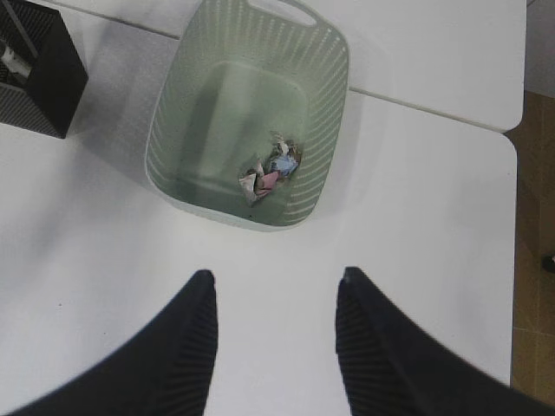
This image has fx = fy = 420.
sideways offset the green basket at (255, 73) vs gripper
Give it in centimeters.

1.6 cm left, more or less.

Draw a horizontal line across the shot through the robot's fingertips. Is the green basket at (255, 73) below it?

No.

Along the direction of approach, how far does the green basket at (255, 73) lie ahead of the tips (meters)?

0.390 m along the approach axis.

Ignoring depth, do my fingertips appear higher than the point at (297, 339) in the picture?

Yes.

